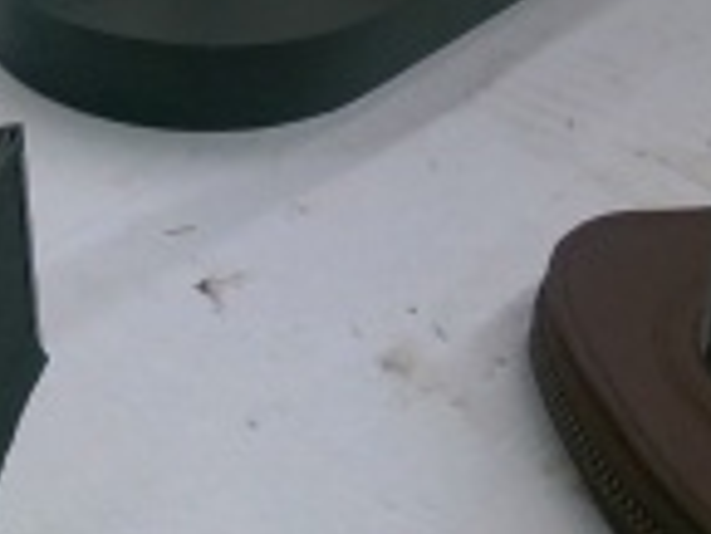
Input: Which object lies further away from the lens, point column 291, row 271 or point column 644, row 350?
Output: Of the two, point column 291, row 271 and point column 644, row 350, the farther is point column 291, row 271.
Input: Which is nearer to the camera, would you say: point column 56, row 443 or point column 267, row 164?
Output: Of point column 267, row 164 and point column 56, row 443, the one nearer the lens is point column 56, row 443.
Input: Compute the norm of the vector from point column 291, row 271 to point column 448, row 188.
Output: Measured in 3D, the distance from point column 291, row 271 to point column 448, row 188 is 0.060 metres.
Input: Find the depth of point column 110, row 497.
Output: From the viewpoint of this photo, point column 110, row 497 is 0.220 metres away.
